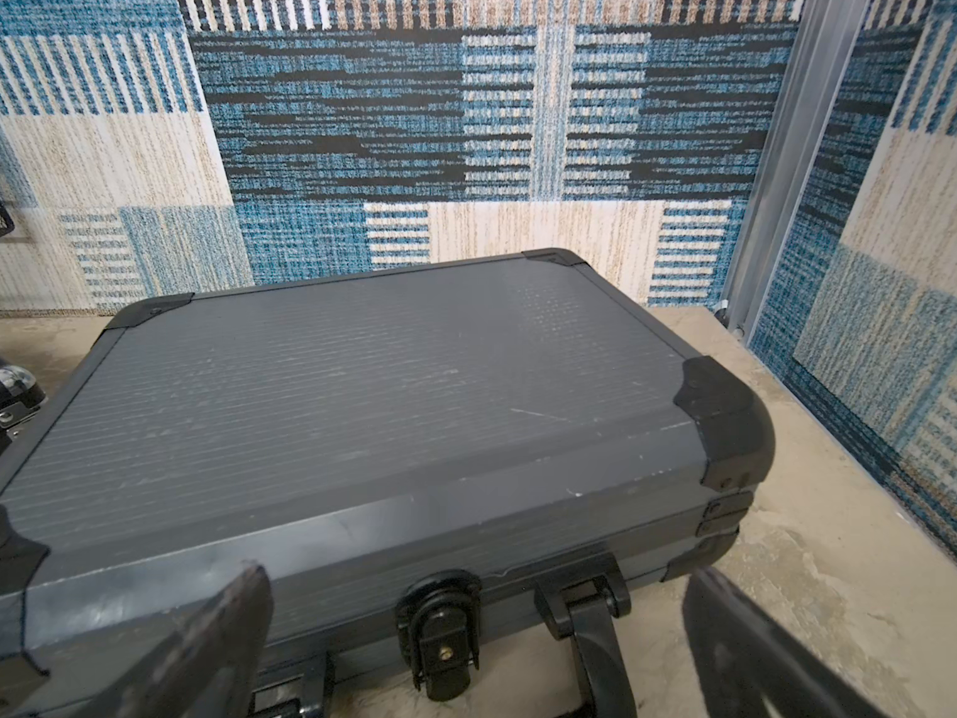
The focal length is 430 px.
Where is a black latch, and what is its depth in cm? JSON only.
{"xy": [439, 605], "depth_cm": 15.3}
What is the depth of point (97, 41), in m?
0.39
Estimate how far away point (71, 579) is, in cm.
12.6
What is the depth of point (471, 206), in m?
0.46
